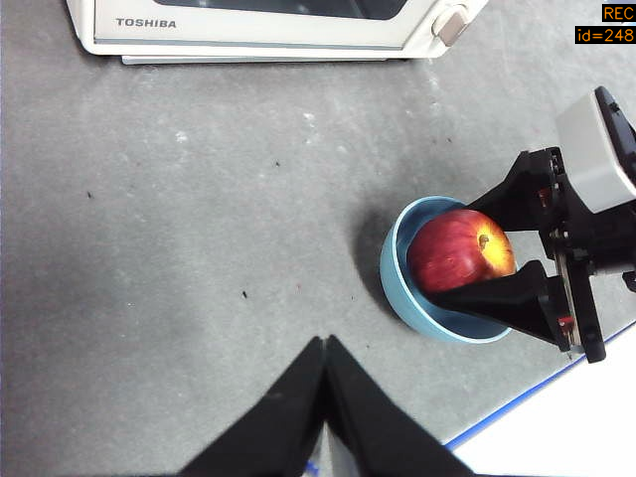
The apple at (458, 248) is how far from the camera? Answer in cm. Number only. 33.1
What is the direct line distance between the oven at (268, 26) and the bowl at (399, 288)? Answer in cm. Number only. 23.8
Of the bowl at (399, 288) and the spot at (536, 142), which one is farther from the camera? spot at (536, 142)
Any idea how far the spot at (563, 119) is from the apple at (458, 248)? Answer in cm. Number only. 10.8
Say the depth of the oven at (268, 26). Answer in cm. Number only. 37.2
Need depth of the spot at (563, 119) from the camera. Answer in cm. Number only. 27.7
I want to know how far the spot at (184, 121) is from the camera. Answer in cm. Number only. 36.8
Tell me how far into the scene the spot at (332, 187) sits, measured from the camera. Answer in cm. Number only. 40.5
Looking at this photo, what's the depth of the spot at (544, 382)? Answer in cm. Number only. 41.3
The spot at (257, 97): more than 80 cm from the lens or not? No
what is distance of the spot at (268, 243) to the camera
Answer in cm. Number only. 35.3
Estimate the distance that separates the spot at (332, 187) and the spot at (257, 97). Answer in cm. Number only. 10.7
